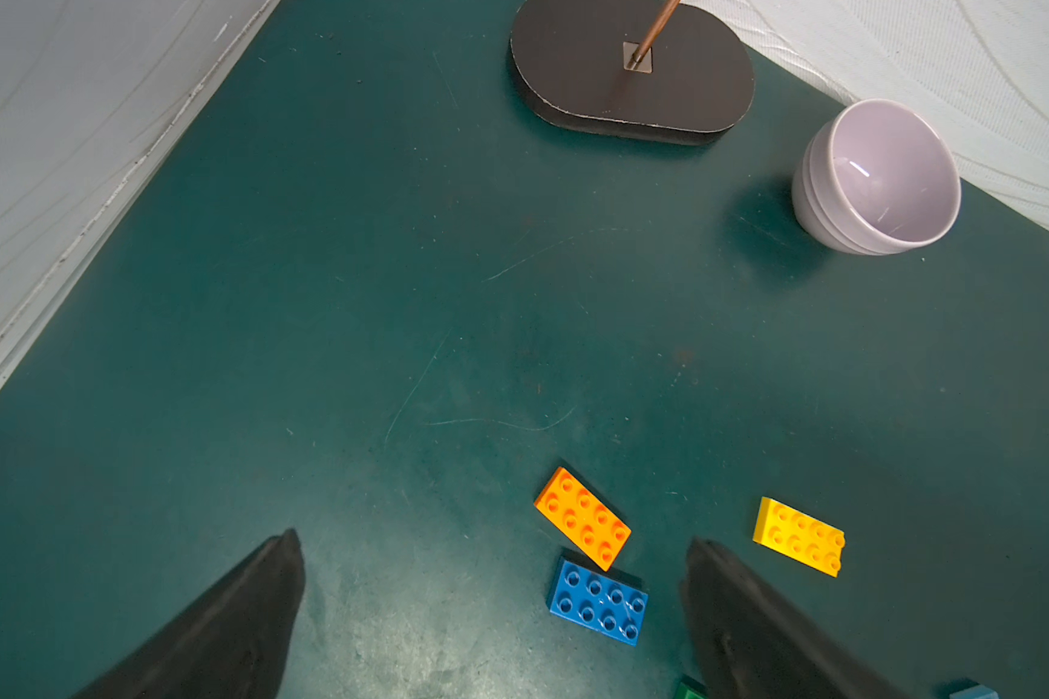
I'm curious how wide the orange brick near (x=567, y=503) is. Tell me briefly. Probably around 3.3 cm.
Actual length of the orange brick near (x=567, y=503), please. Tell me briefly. 6.7 cm end to end.
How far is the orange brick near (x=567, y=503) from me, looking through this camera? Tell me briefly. It's roughly 28.9 cm from the lens.
